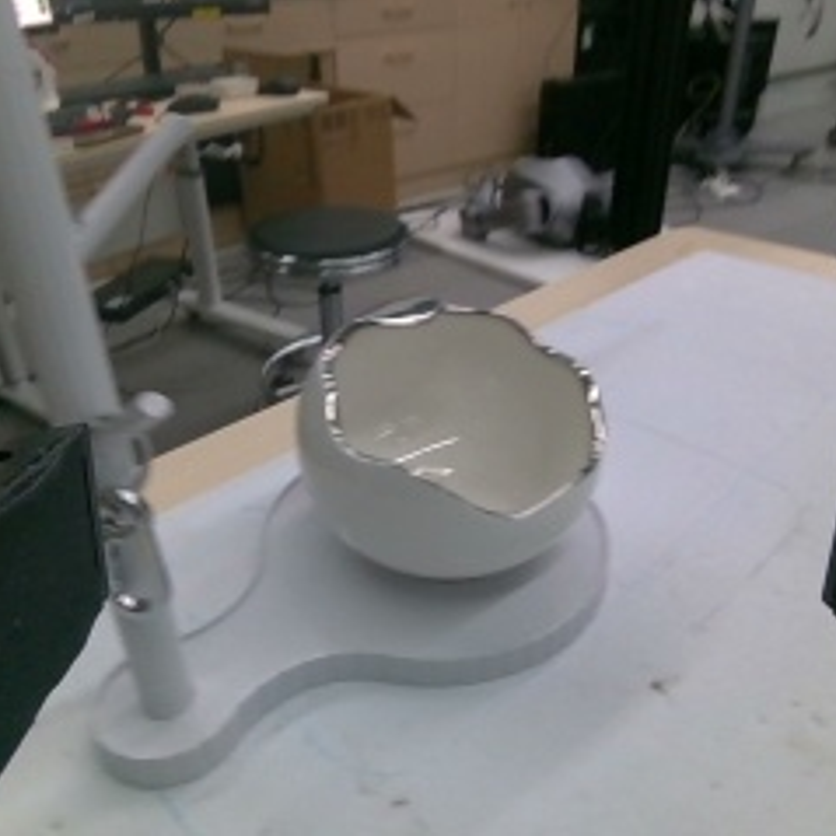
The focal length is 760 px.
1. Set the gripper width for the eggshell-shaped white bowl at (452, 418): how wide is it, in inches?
5.1 inches
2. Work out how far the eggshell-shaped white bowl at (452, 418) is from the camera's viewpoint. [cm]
38.8 centimetres
